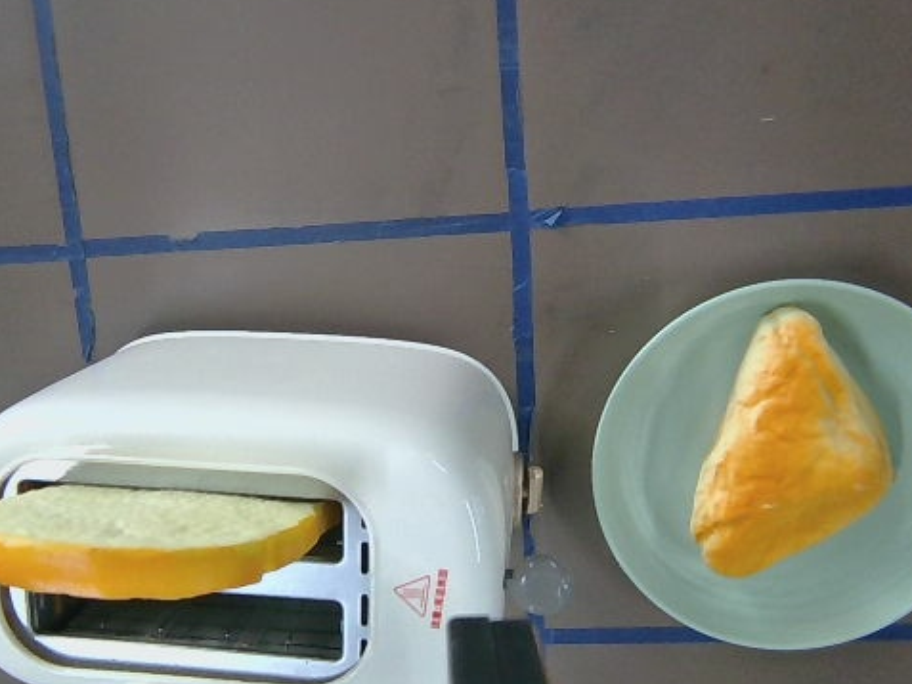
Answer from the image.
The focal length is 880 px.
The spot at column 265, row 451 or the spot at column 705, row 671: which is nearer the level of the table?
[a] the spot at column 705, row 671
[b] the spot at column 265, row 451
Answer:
a
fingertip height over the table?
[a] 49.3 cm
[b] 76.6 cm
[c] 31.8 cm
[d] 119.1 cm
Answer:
c
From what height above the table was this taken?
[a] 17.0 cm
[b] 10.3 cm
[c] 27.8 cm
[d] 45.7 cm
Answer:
d
